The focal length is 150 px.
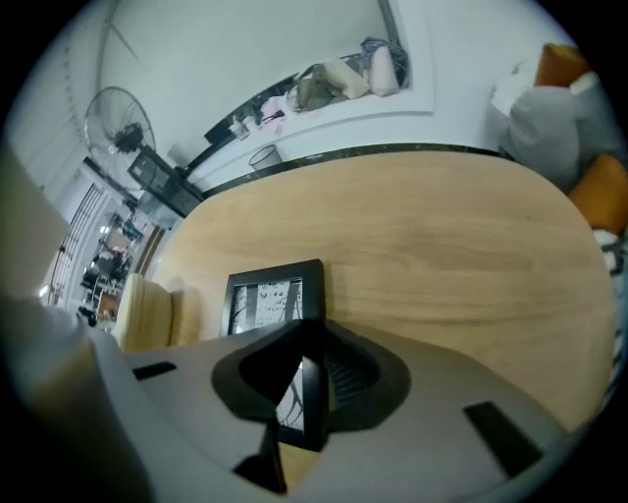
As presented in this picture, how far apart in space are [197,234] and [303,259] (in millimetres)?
291

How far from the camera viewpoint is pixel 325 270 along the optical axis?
131 mm

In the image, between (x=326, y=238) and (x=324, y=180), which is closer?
(x=326, y=238)

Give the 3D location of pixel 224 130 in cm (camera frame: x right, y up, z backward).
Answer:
(-83.6, 111.2, -103.4)

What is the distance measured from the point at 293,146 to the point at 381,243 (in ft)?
3.497

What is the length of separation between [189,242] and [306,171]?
30.8 cm

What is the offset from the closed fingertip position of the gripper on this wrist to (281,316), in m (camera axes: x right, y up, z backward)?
(-0.021, -0.004, -0.011)

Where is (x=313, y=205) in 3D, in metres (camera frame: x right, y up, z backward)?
(0.000, 0.053, -0.175)

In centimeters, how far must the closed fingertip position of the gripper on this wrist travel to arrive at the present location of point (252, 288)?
6.1

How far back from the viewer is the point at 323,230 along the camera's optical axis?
153mm

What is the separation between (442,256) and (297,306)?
0.410ft

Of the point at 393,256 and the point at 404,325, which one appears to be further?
the point at 393,256

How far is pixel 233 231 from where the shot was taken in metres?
0.222

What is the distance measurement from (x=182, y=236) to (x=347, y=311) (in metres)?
0.463

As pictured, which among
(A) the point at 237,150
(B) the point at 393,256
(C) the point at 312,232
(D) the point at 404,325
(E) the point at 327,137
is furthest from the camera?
(A) the point at 237,150

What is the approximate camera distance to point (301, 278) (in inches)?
4.88

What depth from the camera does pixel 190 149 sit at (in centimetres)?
124.1

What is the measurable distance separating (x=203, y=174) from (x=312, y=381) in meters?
2.037

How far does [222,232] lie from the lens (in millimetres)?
237

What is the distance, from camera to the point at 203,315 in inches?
6.55

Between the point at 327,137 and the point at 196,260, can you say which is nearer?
the point at 196,260

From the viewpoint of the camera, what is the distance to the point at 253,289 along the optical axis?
0.133 metres

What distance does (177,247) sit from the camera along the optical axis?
0.319 metres

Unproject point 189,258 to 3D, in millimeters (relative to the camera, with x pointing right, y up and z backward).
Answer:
(-255, -20, -252)

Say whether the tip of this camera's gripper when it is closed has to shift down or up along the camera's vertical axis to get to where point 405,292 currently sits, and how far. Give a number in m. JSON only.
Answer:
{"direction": "up", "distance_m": 0.021}

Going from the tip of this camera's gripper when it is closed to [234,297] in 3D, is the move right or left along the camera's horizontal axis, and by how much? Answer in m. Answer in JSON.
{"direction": "left", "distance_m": 0.074}

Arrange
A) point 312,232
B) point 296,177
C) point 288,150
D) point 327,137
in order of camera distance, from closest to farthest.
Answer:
point 312,232 < point 296,177 < point 327,137 < point 288,150
